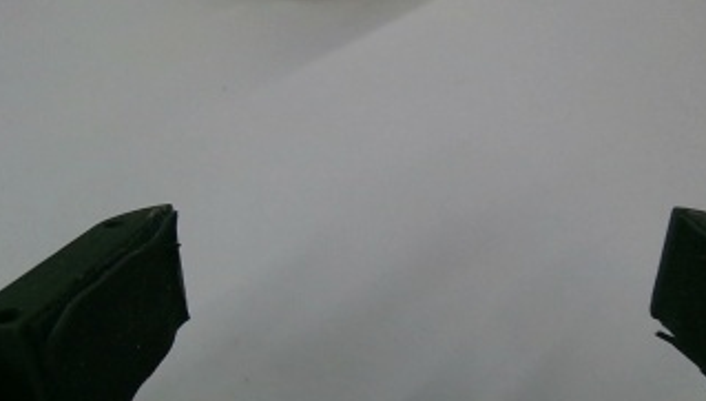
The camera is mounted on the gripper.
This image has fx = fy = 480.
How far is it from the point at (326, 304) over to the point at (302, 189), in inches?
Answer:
Approx. 2.0 in
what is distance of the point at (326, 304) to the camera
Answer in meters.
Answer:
Approx. 0.162 m
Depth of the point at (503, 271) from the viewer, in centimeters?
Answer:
Approx. 16.3 cm
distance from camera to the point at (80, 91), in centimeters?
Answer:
Approx. 24.0 cm
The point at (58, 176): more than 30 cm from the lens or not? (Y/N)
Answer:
N
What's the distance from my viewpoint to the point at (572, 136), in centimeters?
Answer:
Approx. 19.8 cm
